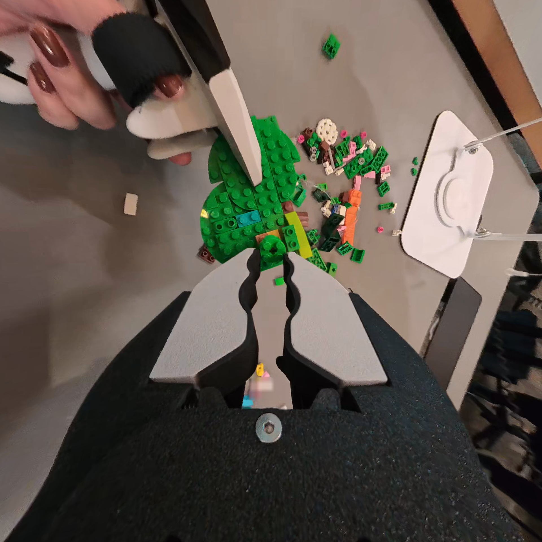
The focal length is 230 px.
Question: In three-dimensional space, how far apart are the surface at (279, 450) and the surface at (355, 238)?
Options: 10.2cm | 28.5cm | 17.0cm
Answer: 28.5cm

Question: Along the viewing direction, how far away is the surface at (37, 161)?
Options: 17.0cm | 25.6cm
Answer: 17.0cm

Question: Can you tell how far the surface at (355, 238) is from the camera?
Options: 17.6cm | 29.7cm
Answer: 29.7cm

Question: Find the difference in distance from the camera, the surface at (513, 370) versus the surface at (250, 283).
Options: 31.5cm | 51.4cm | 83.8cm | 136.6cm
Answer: 136.6cm

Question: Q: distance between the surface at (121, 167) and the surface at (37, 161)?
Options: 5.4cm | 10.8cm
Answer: 5.4cm

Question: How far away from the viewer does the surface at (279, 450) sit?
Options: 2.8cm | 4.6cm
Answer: 4.6cm

